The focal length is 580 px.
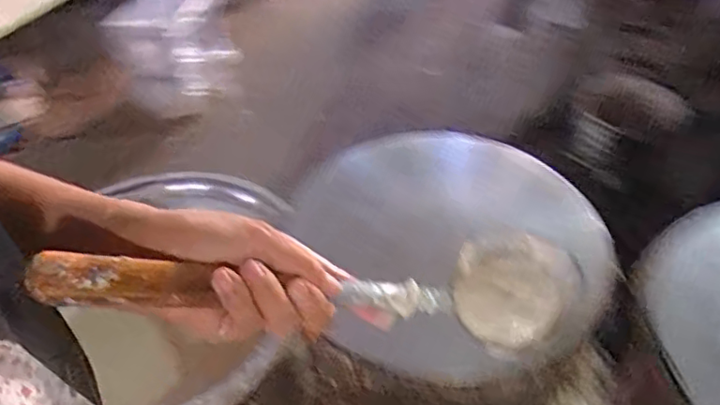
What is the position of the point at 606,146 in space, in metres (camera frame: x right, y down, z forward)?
(0.841, -0.191, 1.988)

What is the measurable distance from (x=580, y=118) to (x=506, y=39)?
52.3 centimetres

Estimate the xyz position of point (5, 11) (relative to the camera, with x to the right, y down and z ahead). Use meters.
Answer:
(-1.309, -0.704, 2.147)

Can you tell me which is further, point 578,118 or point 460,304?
point 578,118

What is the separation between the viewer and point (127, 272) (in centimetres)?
31.8

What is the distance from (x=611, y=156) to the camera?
6.465 ft

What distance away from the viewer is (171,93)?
8.511ft

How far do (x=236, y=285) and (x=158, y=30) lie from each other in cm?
226.1

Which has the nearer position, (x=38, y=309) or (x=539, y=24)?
(x=38, y=309)

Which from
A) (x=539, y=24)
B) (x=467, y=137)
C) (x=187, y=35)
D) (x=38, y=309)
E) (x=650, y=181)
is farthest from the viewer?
(x=187, y=35)

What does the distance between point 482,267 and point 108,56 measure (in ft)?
8.423

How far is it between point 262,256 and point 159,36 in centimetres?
226.9

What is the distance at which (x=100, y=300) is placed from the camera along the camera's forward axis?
1.011 feet

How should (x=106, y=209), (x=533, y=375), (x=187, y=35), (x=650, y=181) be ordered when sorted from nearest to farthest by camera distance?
(x=106, y=209) < (x=533, y=375) < (x=650, y=181) < (x=187, y=35)

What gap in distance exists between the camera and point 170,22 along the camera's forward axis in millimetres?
2350

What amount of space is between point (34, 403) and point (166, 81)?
2.467 m

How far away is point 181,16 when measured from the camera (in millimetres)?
2362

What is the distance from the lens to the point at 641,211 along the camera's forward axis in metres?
1.930

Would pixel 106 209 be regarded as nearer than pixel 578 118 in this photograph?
Yes

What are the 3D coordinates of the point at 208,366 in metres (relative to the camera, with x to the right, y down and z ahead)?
(-0.246, 0.266, 0.946)

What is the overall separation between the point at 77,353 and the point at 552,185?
0.658 metres

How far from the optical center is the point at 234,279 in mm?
337

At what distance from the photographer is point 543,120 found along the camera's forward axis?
2.318 meters
